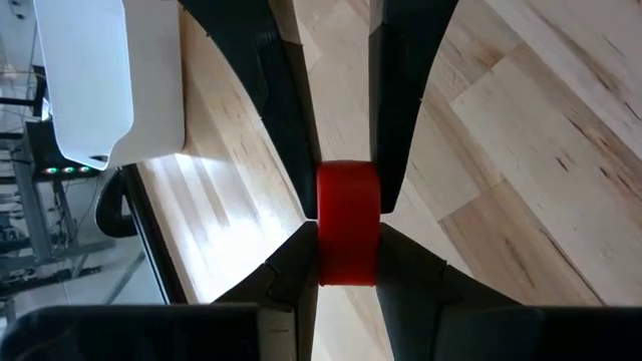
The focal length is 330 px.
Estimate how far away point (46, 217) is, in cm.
278.1
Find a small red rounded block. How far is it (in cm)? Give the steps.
Location: (349, 223)
Edge pixels: (348, 161), (348, 285)
Apparent size = 285 - 161 = 124 px
Real size ≈ 3.6 cm
Depth = focal length × real size / apparent size = 330 × 3.6 / 124 = 9.6 cm
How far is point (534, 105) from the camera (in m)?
0.152
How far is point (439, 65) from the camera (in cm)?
17.8
